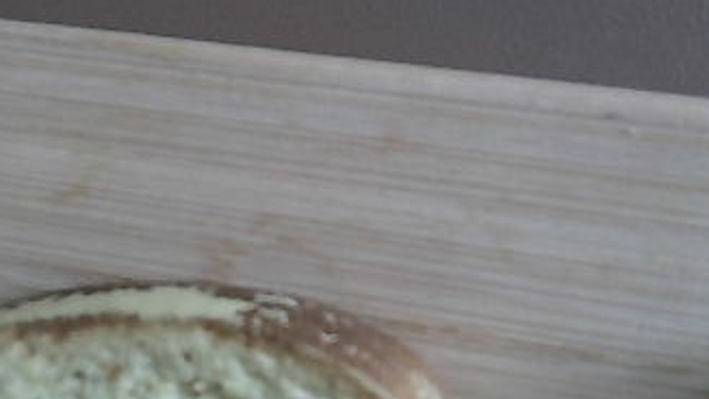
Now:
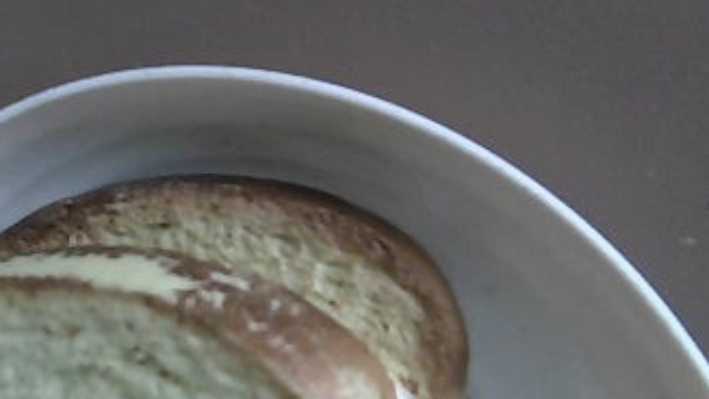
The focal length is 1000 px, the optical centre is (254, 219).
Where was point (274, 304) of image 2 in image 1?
moved
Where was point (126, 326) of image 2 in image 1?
moved
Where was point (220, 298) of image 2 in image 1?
moved
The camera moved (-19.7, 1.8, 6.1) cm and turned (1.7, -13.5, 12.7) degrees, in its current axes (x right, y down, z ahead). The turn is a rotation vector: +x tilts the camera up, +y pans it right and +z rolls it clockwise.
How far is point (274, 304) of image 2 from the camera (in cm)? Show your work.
Same point in image 1: it moved, so can't triangulate
Estimated depth ~ 13.6 cm
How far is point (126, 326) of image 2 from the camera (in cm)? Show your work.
Same point in image 1: it moved, so can't triangulate
Estimated depth ~ 13.5 cm
